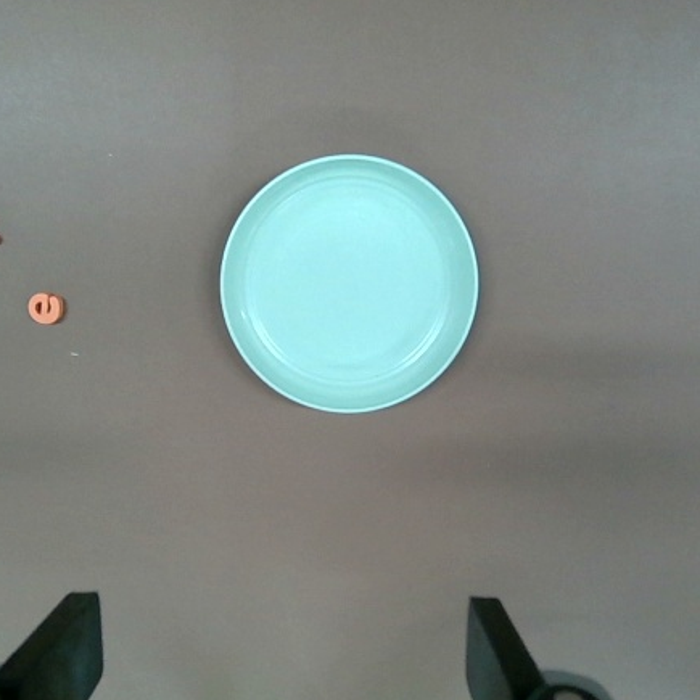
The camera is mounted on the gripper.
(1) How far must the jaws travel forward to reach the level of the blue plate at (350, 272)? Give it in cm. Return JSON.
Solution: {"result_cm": 34.5}
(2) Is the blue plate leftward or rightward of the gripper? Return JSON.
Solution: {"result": "right"}
